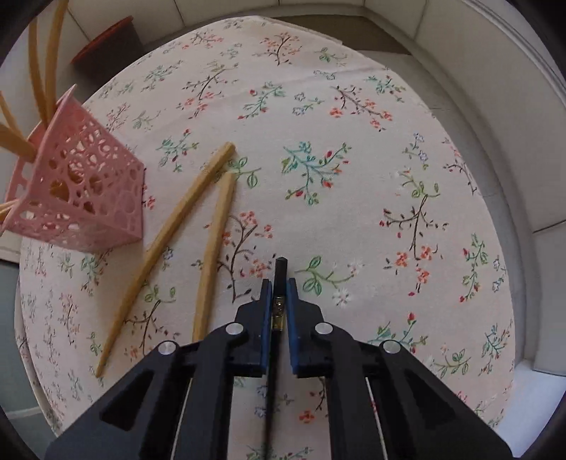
Query: Depth to the floral cloth at x=354, y=159, please. Answer in millimetres.
Result: The camera is separated from the floral cloth at x=354, y=159 by 139 mm.
Query: is the spot at x=287, y=125 more distant from the lens than the spot at x=446, y=259
Return a boolean.
Result: True
Query: Camera-to-spot at x=373, y=260 range in millimetres?
Result: Along the camera's viewing axis, the spot at x=373, y=260 is 123 mm out.
Query: Give me the range from the camera to the spot at x=310, y=251. Answer in millimetres.
Result: The range from the camera to the spot at x=310, y=251 is 128 mm.
